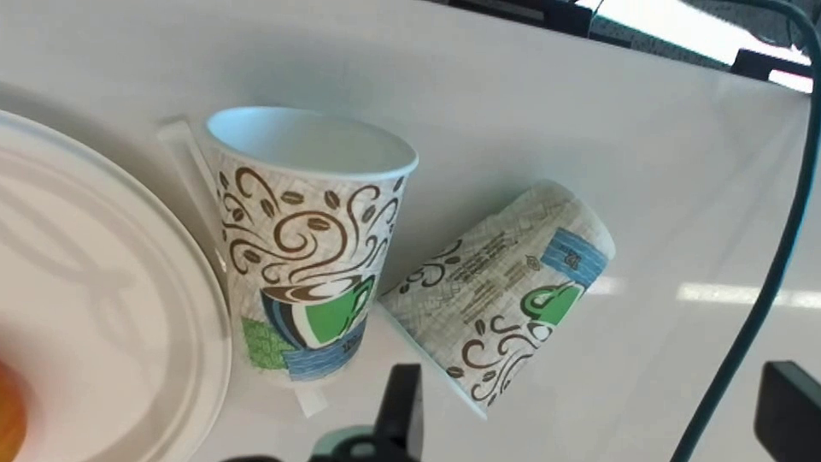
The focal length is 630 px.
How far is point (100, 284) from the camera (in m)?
0.304
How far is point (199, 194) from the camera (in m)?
0.307
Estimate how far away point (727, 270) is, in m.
0.439
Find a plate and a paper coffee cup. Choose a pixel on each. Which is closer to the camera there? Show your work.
Plate: at (122, 222), depth ≈ 29.3 cm
Paper coffee cup: at (311, 249), depth ≈ 25.2 cm
Compare the depths: 25.2 < 29.3
Closer to the camera: paper coffee cup
